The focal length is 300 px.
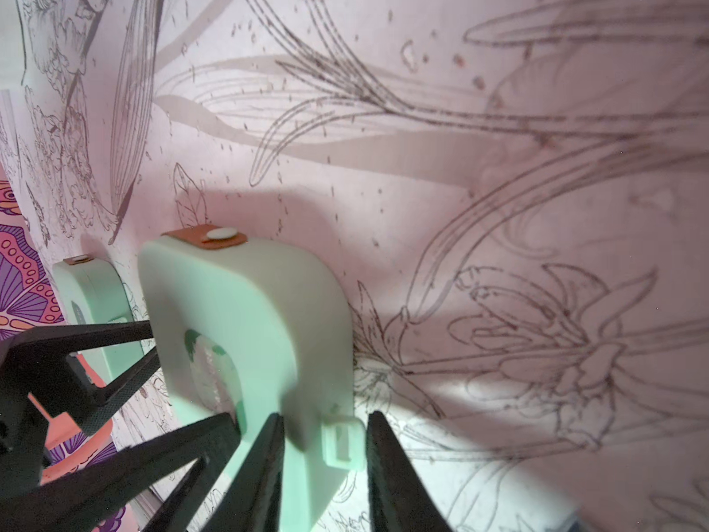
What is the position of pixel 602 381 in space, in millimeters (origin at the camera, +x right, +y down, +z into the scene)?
(53, 23, 71)

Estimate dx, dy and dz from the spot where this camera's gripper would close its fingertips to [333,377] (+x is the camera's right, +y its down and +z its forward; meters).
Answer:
(0.002, -0.014, 0.004)

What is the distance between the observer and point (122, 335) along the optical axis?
167 millimetres

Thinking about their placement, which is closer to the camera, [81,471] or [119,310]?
[81,471]

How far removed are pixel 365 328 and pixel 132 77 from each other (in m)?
0.17

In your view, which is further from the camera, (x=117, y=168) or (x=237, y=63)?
(x=117, y=168)

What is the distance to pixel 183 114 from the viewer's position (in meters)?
0.13

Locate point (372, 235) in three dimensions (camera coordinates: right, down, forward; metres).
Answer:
(0.005, -0.009, 0.091)

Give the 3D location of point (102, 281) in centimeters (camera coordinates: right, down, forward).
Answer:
(-21.3, 1.2, 23.1)

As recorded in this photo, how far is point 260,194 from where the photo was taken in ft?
0.37

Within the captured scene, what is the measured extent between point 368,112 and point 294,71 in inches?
1.15

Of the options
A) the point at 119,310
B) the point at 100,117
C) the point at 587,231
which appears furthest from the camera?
the point at 119,310

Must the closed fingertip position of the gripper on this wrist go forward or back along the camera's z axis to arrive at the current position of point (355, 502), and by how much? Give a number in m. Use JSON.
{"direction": "forward", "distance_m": 0.039}

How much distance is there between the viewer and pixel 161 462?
96 millimetres

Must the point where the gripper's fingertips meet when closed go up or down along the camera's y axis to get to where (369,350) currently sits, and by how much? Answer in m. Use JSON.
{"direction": "up", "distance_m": 0.021}

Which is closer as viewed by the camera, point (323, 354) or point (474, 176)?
point (474, 176)

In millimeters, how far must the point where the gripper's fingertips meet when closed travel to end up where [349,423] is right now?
8

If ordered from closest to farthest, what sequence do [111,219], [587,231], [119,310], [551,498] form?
[587,231]
[551,498]
[111,219]
[119,310]

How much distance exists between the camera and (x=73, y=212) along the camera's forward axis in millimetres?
267

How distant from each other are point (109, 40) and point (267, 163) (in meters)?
0.13

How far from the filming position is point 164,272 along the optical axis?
4.63 inches

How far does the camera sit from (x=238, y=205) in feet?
0.40

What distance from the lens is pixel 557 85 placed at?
6.0 centimetres

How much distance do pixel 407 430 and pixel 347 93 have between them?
0.333 feet

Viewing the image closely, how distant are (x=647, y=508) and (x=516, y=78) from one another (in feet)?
0.30

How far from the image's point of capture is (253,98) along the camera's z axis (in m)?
0.10

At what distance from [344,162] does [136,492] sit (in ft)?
0.39
